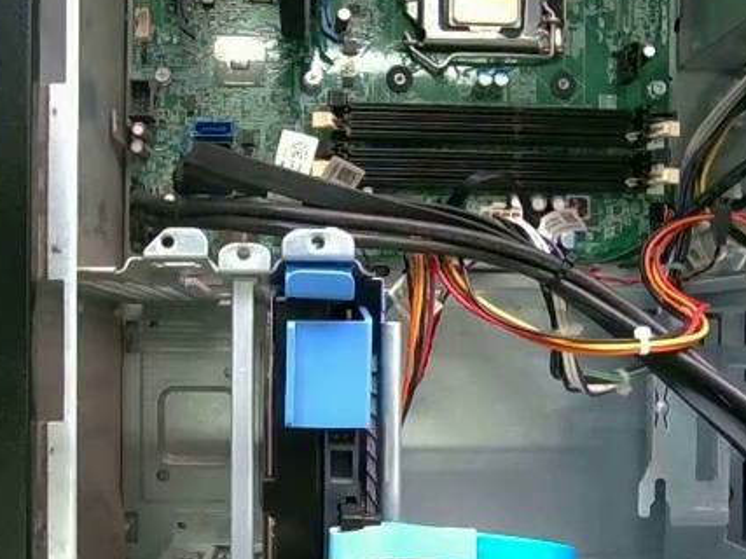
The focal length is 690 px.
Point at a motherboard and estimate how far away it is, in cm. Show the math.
Location: (404, 58)
Endpoints: (130, 90), (670, 90)
Size in pixels = 670 − 130 = 540 px
Physical size ≈ 24.3 cm
Depth = focal length × physical size / size in pixels = 690 × 24.3 / 540 = 31.1 cm
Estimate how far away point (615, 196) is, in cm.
31.3
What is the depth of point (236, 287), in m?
0.171
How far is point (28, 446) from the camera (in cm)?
14.9
